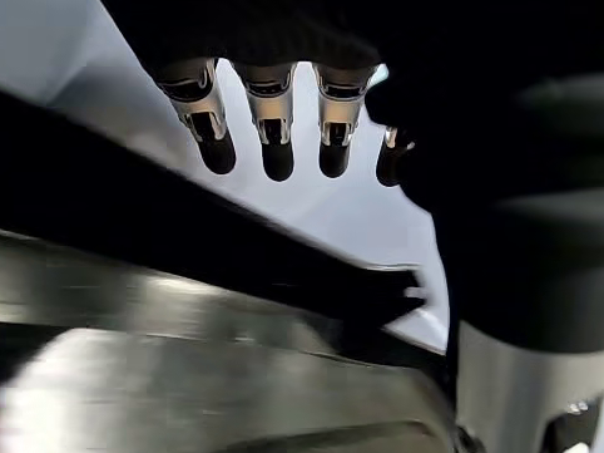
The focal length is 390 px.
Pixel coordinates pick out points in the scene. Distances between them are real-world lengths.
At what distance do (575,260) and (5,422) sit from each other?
0.450ft

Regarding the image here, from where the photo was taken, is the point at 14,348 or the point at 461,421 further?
the point at 14,348

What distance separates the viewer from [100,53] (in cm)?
13.4

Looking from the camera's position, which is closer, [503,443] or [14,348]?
[503,443]

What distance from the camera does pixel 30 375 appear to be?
0.105 metres

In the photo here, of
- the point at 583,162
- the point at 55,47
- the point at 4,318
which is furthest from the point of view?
the point at 55,47

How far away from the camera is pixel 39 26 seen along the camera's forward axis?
12.3 cm

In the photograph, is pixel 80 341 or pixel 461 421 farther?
pixel 80 341

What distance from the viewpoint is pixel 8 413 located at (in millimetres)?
103

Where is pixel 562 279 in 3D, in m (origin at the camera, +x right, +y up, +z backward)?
(0.034, -0.007, -0.051)

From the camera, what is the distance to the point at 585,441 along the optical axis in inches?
2.37

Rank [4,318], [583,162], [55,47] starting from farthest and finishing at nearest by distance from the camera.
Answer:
1. [55,47]
2. [4,318]
3. [583,162]

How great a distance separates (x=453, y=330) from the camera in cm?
6.7

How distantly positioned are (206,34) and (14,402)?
0.108 metres

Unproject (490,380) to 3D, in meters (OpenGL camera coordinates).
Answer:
(0.030, -0.025, -0.062)

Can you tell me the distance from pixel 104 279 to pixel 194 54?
7.6 cm

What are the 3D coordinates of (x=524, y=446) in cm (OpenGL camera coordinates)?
(3.7, -3.6, -6.2)

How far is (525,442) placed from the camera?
0.062m

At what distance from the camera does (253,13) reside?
0.234ft

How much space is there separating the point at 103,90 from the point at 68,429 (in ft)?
0.352

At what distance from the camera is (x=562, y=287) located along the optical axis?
5.2 centimetres

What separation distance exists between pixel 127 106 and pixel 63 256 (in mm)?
60
